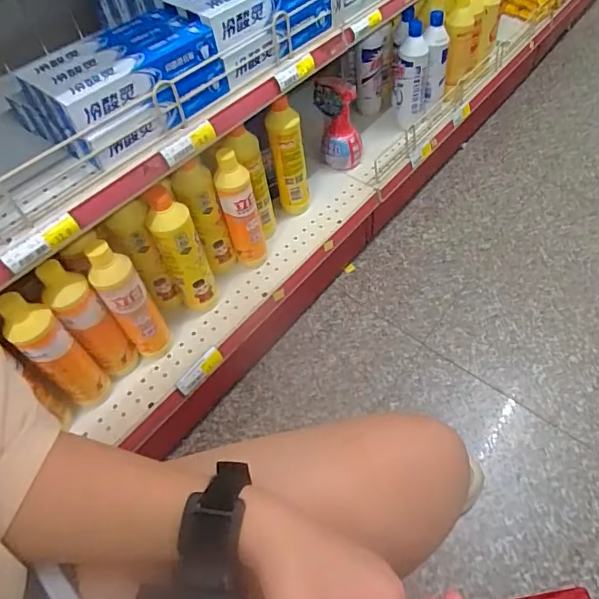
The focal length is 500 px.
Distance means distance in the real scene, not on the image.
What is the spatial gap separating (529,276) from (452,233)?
20.0 cm

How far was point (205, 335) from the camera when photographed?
0.834 metres

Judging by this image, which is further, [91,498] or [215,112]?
[215,112]

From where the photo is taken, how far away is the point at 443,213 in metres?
1.197

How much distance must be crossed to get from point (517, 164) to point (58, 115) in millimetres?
1125

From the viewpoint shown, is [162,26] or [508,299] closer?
[162,26]

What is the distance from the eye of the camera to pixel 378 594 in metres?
0.310

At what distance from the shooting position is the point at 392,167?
1.012 metres

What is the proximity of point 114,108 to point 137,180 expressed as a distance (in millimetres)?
89

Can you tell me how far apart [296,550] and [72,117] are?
48.3 centimetres

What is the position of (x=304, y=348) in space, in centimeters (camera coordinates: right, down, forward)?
(1.5, 9.0, 101.6)

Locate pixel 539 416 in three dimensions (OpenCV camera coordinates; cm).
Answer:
(44.0, 20.7, 89.6)

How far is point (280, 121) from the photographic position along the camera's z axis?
0.785 meters

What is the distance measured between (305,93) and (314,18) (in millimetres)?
239

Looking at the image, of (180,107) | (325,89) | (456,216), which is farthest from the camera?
(456,216)

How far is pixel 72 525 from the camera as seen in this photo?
0.337m

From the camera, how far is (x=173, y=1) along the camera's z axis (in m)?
0.638

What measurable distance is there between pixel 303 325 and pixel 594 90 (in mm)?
1242

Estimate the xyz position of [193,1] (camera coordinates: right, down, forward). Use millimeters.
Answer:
(-137, -391, 625)

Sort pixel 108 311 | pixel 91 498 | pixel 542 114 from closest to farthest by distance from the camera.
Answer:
pixel 91 498
pixel 108 311
pixel 542 114

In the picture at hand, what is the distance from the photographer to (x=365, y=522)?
1.215 feet

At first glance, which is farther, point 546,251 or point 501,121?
point 501,121

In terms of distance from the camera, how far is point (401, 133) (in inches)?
40.98
